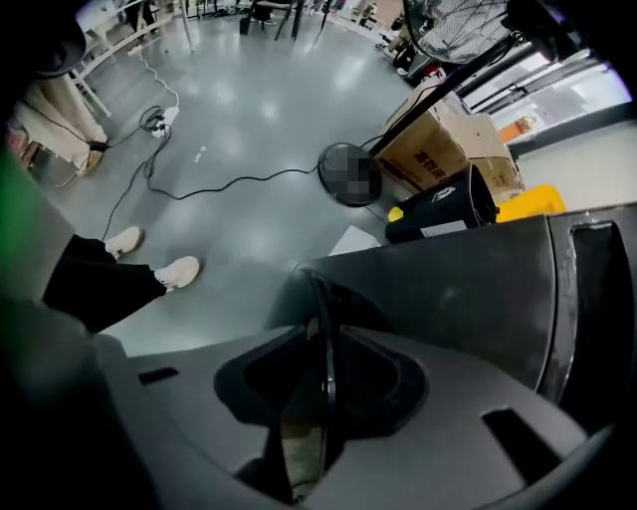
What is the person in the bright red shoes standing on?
The shoes are white, on a grey floor
Camera-to-spot seen at (458, 294) range?
2.7 in
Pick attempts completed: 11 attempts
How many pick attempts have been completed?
11 attempts
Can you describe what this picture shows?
A wide-angle view past a dark gripper shows a shiny grey floor with a black cable, a standing fan, a cardboard box, a black bin and a person's legs in dark trousers.
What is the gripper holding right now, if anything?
Nothing that can be seen
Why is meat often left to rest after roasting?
Resting helps the meat keep its juices when it is cut.
